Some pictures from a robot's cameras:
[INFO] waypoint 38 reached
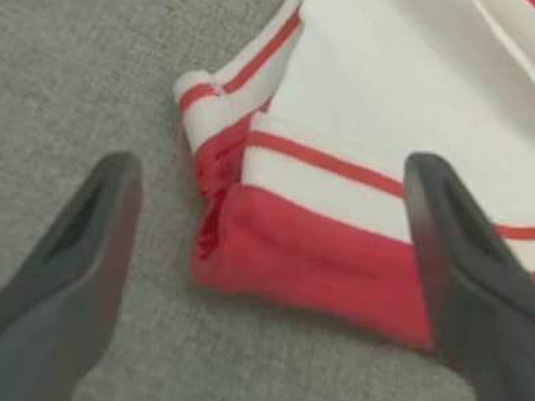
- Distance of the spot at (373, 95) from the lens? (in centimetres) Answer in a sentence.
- The camera's distance to the spot at (373, 95) comes out to 17.4 centimeters.
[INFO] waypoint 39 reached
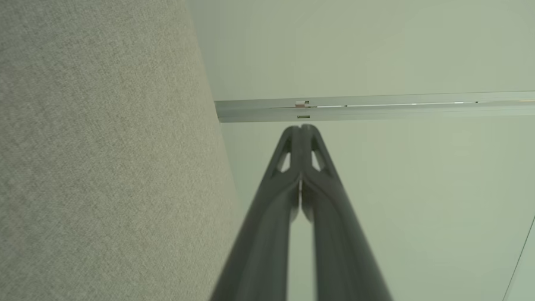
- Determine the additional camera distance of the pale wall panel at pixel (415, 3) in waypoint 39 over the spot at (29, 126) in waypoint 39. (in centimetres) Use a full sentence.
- The camera's distance to the pale wall panel at pixel (415, 3) in waypoint 39 is greater than its distance to the spot at (29, 126) in waypoint 39 by 40.8 centimeters.
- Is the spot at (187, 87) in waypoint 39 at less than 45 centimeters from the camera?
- Yes
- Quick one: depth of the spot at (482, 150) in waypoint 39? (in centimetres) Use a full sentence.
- The range from the camera to the spot at (482, 150) in waypoint 39 is 78.1 centimeters.
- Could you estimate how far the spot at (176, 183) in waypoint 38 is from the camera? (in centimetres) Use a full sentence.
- The spot at (176, 183) in waypoint 38 sits 15.3 centimeters from the camera.
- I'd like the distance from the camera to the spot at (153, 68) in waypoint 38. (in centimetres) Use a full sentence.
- Relative to the camera, the spot at (153, 68) in waypoint 38 sits at a depth of 16.4 centimeters.
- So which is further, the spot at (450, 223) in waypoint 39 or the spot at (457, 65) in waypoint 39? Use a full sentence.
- Of the spot at (450, 223) in waypoint 39 and the spot at (457, 65) in waypoint 39, the more distant from the viewpoint is the spot at (450, 223) in waypoint 39.
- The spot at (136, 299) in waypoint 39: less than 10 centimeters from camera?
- No
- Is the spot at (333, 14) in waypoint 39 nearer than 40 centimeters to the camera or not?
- No
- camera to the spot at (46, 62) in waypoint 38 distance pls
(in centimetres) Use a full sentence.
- Relative to the camera, the spot at (46, 62) in waypoint 38 sits at a depth of 15.2 centimeters.
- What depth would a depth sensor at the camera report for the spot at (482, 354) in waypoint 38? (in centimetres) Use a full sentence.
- The spot at (482, 354) in waypoint 38 lies at roughly 8.1 centimeters from the camera.
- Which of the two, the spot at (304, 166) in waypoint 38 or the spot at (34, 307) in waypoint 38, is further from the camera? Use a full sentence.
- Measured from the camera, the farther of the spot at (304, 166) in waypoint 38 and the spot at (34, 307) in waypoint 38 is the spot at (304, 166) in waypoint 38.
